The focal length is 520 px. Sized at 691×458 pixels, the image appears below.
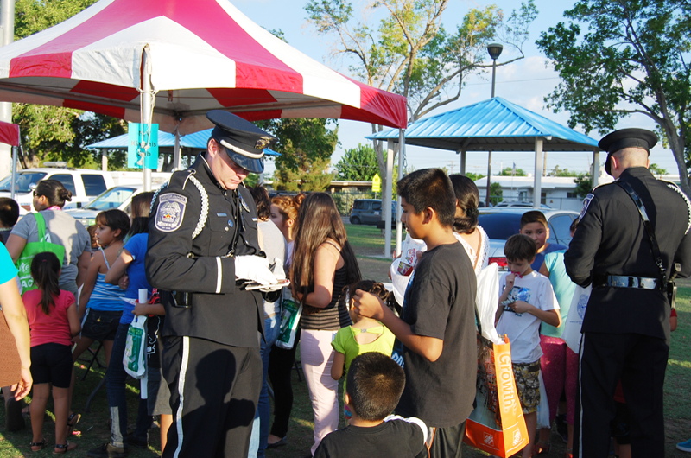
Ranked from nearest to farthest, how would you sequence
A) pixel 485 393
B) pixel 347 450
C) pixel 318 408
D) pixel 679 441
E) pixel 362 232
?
pixel 347 450 → pixel 485 393 → pixel 318 408 → pixel 679 441 → pixel 362 232

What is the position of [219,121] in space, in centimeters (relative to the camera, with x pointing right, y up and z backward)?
(-60, 52, -249)

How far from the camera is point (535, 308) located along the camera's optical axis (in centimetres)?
352

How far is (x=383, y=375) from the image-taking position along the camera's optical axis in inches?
83.9

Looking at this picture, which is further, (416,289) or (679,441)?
(679,441)

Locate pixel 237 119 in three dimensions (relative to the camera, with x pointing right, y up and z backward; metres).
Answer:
(-0.54, 0.55, -2.60)

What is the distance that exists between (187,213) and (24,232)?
278 cm

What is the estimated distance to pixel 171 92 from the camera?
6.16 metres

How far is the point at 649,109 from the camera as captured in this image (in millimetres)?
20844

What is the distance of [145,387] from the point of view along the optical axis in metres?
3.42

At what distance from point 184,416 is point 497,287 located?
1561 millimetres

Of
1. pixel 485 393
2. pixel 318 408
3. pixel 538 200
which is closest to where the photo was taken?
pixel 485 393

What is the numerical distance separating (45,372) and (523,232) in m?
3.86

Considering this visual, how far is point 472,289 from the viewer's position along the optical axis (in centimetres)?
229

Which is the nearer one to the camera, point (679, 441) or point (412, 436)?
point (412, 436)

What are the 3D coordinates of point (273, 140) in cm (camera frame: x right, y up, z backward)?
(-37, 45, -267)

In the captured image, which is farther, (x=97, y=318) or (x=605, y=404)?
(x=97, y=318)

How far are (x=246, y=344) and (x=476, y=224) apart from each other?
161 centimetres

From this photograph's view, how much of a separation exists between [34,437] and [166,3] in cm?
387

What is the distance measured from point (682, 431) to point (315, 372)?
307cm

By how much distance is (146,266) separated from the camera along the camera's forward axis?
227cm

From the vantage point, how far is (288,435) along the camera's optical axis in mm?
4066

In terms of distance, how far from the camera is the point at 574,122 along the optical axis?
2202cm
